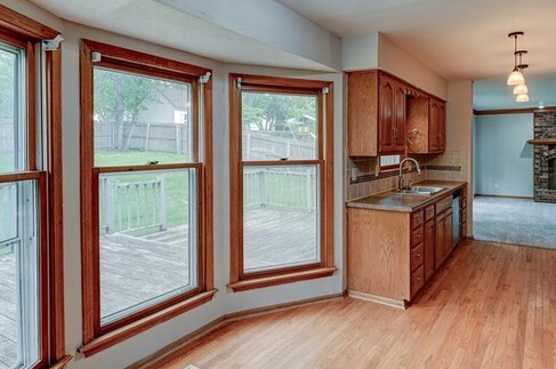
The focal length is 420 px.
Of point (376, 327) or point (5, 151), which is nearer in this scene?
point (5, 151)

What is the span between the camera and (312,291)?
3806 millimetres

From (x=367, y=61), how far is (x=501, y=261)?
3143mm

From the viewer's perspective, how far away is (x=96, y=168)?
2.56 meters

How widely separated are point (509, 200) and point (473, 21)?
8.89 metres

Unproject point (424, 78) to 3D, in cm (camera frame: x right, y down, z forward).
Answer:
(179, -130, 510)

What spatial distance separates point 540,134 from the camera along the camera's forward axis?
10.4 metres

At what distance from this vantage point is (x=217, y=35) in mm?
2655

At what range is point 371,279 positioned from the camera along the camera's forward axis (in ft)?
12.5

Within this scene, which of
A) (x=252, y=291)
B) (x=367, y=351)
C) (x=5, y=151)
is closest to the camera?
(x=5, y=151)

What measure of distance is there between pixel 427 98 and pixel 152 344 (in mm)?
4427

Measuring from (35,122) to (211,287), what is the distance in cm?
171

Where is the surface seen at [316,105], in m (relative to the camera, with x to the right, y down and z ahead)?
(0.36, -0.71, 3.86)

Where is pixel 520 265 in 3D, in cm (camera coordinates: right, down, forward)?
(290, 97, 482)

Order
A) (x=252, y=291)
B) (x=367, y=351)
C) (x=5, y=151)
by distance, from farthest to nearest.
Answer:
(x=252, y=291)
(x=367, y=351)
(x=5, y=151)

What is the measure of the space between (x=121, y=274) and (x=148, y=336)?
0.44 metres

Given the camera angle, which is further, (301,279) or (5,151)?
(301,279)

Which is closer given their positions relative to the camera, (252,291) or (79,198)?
(79,198)

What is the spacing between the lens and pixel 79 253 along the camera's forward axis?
244cm

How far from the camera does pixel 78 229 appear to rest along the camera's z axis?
2426 mm

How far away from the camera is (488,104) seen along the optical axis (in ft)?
32.5

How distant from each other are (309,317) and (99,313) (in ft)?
5.38

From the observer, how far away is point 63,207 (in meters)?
2.32
